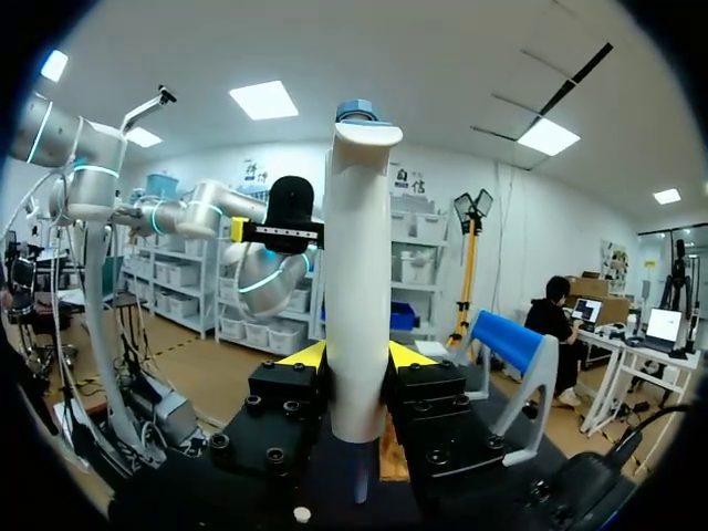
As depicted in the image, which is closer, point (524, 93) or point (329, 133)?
point (524, 93)

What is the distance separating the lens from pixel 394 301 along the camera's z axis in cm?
259.4

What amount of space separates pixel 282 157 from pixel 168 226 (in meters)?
2.518

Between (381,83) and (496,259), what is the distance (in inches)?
90.27

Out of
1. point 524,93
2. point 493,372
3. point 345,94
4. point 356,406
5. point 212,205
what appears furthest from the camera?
point 493,372

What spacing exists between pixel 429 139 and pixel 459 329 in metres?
2.139

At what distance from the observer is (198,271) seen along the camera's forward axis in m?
2.674

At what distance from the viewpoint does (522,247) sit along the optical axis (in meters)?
2.471

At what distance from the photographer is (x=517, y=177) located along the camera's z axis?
2508 millimetres

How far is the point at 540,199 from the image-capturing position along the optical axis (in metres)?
2.463

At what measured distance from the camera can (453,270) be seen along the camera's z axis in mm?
2509

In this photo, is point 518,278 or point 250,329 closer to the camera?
point 250,329

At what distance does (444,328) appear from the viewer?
247.9cm

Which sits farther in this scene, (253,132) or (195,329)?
(253,132)

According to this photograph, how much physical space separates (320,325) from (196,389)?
1295 mm

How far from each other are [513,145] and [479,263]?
1.509m

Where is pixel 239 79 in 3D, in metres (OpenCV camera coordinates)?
(-1.112, -1.672, 1.480)

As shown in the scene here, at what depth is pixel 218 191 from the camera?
1.984 feet

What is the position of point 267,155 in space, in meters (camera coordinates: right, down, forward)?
(-1.239, -1.392, 2.773)

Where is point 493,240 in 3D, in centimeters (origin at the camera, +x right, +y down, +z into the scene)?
(164.2, -21.5, 249.6)

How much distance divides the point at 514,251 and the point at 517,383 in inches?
62.86

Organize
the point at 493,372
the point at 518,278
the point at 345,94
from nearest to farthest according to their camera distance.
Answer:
the point at 345,94 < the point at 493,372 < the point at 518,278

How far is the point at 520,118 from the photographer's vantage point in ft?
5.136
